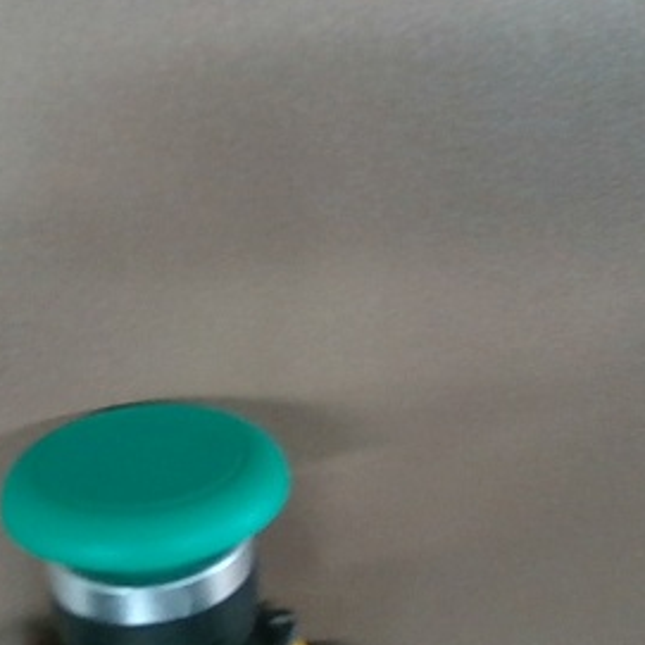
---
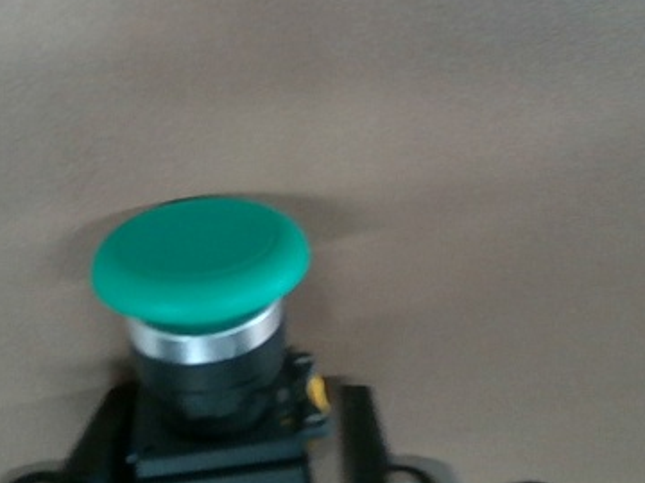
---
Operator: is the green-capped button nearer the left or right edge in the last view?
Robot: left
